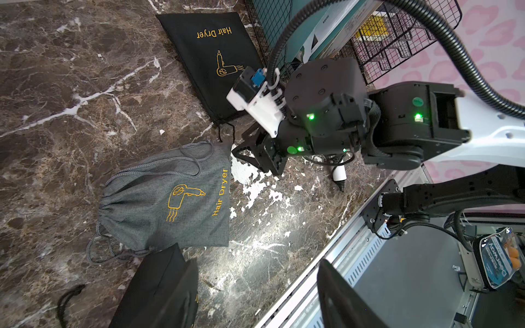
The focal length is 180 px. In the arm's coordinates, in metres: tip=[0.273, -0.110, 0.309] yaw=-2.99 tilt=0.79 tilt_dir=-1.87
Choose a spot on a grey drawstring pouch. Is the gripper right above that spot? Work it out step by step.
Grey drawstring pouch: pixel (165, 203)
Where the gripper would land: (198, 225)
Offset right in the image ≈ -0.055 m
Offset up in the image ≈ 0.036 m
Image right, in the arm's axes = (cos(yaw), sin(yaw)) = (cos(-2.99), sin(-2.99)) = (-0.989, -0.151)
Image up, in the arm's axes = (-sin(yaw), cos(yaw)) = (0.151, -0.989)
Move = offset right * image right + offset up * image up = -0.055 * (-0.989, -0.151) + 0.036 * (0.151, -0.989) = (0.060, -0.027) m
Target = tip + move = (0.273, -0.110) + (0.060, -0.027) = (0.333, -0.137) m
Length of the move = sqrt(0.060^2 + (-0.027)^2) = 0.066 m
Lined up (within 0.02 m)? 0.066 >= 0.02, so no
